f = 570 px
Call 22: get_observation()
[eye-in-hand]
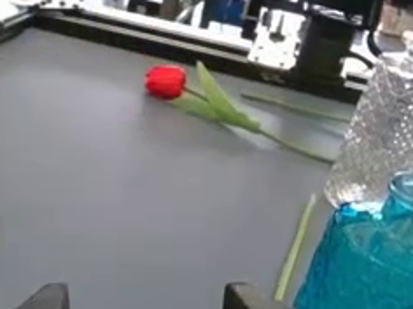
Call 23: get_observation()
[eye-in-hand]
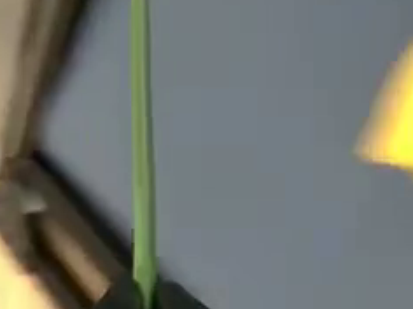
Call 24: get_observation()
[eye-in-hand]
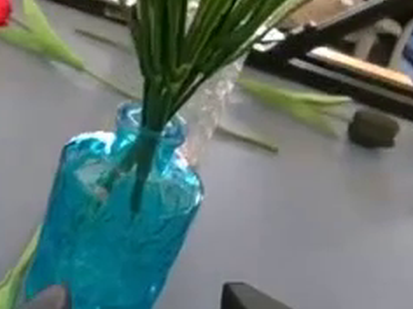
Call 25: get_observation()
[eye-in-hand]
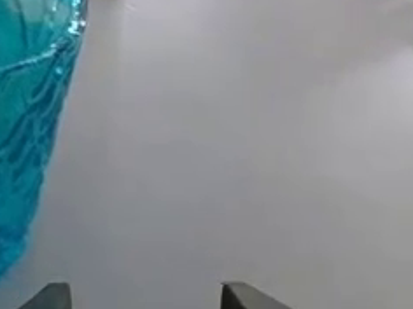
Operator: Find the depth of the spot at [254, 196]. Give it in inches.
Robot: About 9.1 in
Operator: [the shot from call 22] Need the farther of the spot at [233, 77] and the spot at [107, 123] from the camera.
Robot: The spot at [233, 77]
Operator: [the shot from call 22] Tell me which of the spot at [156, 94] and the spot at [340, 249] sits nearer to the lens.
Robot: The spot at [340, 249]
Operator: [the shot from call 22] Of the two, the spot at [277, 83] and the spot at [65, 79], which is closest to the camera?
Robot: The spot at [65, 79]
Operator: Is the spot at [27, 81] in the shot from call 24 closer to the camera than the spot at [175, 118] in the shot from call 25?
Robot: Nope
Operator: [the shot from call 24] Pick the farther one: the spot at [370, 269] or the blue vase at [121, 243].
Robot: The spot at [370, 269]
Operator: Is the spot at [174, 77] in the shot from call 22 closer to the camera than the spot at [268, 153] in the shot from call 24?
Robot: Nope
